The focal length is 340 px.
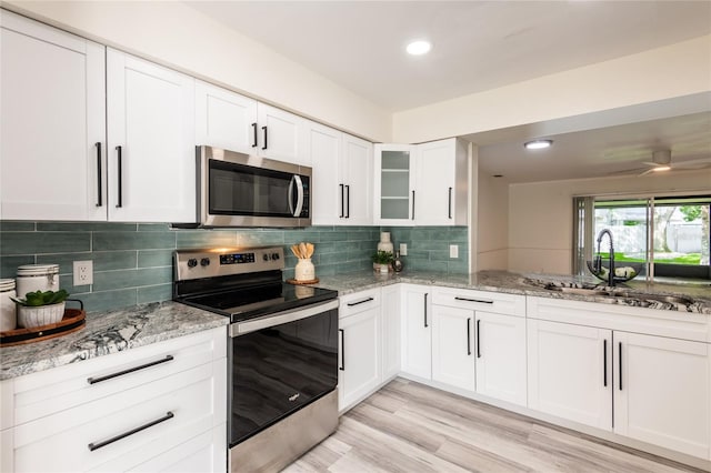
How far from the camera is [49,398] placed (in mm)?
1115

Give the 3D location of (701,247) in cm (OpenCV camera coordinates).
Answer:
(547, 17, 540)

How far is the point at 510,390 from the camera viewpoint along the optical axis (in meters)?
2.47

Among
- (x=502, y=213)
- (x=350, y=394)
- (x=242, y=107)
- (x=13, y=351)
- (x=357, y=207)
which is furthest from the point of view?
(x=502, y=213)

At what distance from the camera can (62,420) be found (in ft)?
3.76

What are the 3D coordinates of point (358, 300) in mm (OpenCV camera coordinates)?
(20, 464, 2482)

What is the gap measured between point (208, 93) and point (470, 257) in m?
2.47

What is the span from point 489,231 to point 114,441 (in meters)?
5.98

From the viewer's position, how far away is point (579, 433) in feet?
7.36

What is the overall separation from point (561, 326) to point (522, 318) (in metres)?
0.24

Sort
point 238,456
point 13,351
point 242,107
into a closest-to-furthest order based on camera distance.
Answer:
point 13,351 → point 238,456 → point 242,107

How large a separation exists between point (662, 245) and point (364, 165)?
5.69m

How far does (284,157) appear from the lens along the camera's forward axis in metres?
2.28

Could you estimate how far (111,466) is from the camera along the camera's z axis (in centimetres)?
126

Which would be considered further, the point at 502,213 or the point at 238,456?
the point at 502,213

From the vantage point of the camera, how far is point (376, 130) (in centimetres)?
308

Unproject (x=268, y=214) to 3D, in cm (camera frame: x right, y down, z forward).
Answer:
(-54, -13, 211)

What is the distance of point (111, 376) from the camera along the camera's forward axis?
4.10ft

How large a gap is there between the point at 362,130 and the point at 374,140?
0.22 meters

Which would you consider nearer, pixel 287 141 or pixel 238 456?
pixel 238 456

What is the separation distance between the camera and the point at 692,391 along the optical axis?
189 centimetres

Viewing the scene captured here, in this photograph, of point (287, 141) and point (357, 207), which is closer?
point (287, 141)

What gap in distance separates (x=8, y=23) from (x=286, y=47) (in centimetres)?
128
